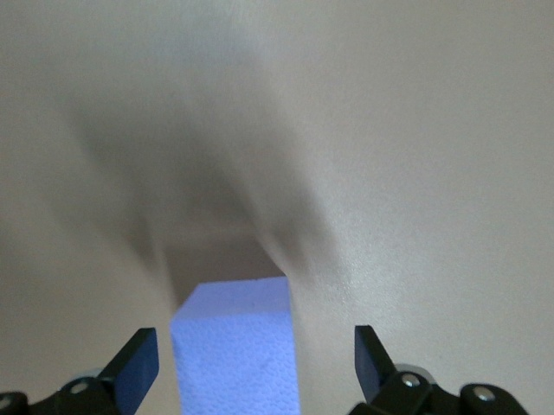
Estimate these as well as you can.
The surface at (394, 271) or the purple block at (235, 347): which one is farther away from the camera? surface at (394, 271)
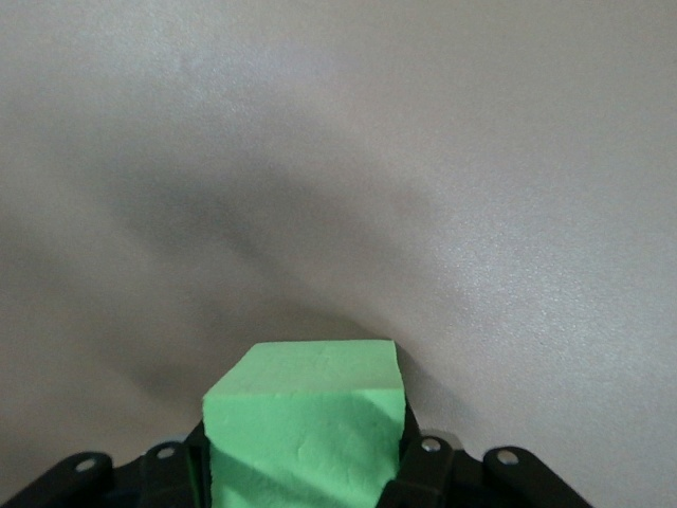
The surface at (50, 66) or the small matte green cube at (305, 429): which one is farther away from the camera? surface at (50, 66)
